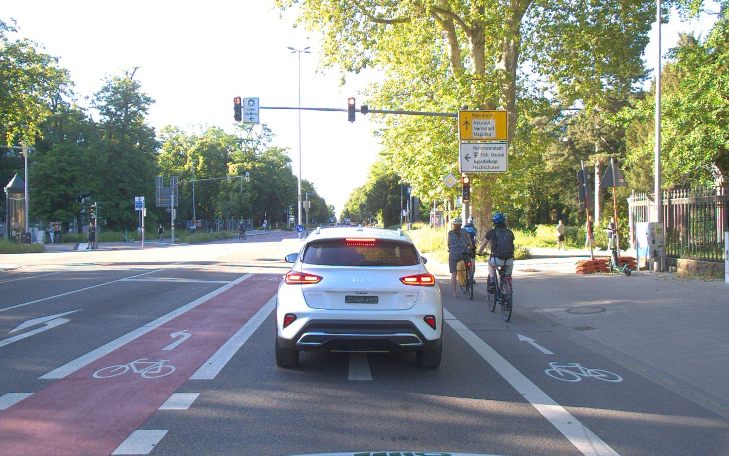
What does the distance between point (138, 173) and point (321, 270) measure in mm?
63200

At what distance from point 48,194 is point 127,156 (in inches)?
311

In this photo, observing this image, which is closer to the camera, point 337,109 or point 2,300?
point 2,300

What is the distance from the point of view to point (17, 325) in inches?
363

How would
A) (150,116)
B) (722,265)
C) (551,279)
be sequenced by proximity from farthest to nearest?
(150,116) → (551,279) → (722,265)

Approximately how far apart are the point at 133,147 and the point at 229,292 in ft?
189

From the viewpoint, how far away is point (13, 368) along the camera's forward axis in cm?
660

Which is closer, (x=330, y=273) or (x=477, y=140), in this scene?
(x=330, y=273)

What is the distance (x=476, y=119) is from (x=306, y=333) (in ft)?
57.4

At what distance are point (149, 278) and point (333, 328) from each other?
12058 millimetres

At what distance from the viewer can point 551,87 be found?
2236cm

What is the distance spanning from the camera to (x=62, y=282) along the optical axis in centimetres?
1669

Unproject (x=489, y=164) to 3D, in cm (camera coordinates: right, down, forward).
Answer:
(433, -207, 2239)

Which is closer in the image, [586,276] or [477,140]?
[586,276]

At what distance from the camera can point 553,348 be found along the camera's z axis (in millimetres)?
8018

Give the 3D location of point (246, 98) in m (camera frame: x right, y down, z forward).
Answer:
(-4.57, -4.40, 22.54)

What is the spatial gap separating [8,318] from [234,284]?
6081mm

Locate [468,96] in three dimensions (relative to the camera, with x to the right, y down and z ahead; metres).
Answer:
(3.70, -4.58, 23.13)

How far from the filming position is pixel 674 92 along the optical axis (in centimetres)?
1721

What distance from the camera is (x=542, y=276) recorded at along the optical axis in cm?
1670

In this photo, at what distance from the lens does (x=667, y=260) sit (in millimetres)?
16310

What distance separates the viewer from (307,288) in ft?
20.1

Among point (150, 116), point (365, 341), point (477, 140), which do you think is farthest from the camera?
point (150, 116)
